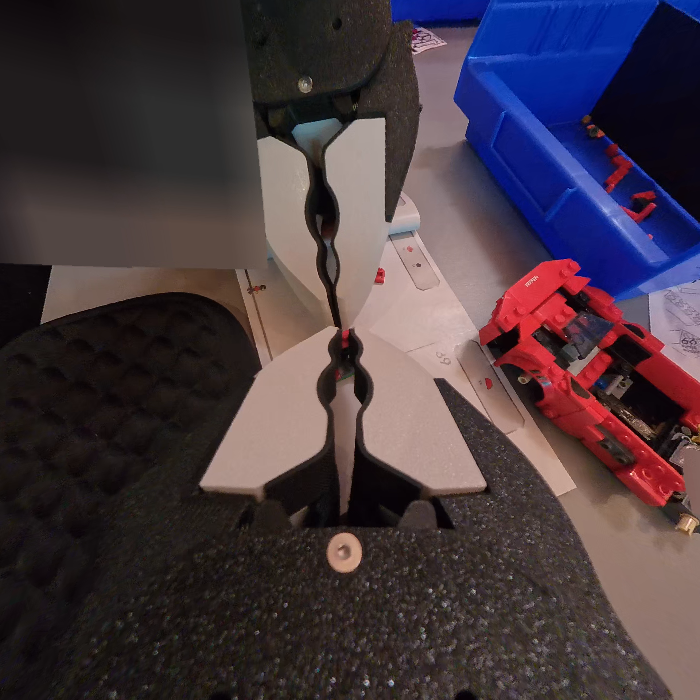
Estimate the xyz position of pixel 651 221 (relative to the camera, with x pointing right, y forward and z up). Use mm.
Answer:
(231, 225, 99)

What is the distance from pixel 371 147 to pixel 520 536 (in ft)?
0.464

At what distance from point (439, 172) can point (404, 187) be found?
1.48 inches

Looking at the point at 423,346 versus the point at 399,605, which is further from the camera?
the point at 423,346

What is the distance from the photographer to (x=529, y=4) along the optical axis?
0.642 feet

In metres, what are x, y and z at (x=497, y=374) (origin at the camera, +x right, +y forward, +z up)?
(0.083, 0.167, -0.014)

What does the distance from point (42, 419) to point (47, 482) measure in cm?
2.8

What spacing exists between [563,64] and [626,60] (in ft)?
0.197

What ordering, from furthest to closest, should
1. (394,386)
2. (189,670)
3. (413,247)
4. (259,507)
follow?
(413,247) → (394,386) → (259,507) → (189,670)

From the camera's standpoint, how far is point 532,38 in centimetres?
21.2

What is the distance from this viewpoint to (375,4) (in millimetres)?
111

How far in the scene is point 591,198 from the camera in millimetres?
158

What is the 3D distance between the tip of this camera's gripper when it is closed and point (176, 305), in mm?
91

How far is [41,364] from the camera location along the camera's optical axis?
0.136 meters

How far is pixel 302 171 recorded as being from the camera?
13.0cm

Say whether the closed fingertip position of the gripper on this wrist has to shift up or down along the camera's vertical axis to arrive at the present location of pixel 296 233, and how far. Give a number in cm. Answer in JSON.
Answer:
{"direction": "up", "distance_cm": 4.5}

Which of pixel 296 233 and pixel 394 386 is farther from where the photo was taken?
pixel 296 233

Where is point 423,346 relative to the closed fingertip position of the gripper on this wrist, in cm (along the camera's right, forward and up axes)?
(4.5, 2.8, -0.8)

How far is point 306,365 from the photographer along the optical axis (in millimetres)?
100

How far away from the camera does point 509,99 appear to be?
7.68 inches

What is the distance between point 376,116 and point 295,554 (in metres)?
0.152

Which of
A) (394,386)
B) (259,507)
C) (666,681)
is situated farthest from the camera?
(666,681)

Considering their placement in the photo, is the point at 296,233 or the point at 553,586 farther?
the point at 296,233

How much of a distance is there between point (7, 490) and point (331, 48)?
8.37 inches

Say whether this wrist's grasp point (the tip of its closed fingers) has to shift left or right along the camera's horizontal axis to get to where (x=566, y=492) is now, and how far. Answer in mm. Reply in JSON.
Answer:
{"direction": "right", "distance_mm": 107}

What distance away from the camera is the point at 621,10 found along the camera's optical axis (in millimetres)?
213

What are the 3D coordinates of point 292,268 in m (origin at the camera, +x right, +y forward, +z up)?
(-0.028, 0.141, 0.039)
